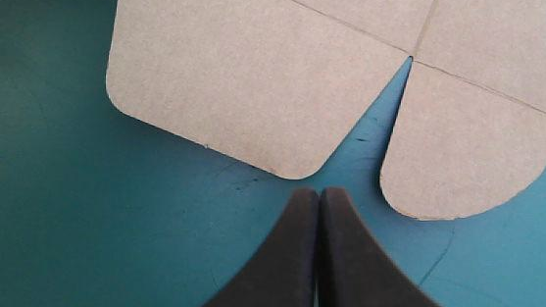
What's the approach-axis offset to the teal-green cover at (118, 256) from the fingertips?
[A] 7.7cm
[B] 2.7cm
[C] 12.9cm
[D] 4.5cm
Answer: C
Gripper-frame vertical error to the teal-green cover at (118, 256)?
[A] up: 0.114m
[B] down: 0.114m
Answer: B
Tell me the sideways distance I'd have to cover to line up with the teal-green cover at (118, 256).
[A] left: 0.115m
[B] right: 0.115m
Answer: A
